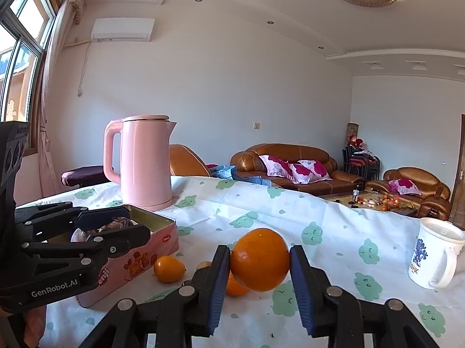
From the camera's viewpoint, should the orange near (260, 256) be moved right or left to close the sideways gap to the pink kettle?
Left.
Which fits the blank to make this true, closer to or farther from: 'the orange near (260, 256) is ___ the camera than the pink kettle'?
Closer to.
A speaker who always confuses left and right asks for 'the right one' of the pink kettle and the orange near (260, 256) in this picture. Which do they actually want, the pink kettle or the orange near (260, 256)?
The pink kettle.
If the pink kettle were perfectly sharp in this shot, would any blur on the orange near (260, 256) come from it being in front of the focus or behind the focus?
In front of the focus.
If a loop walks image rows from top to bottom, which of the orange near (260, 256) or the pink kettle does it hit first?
The pink kettle.
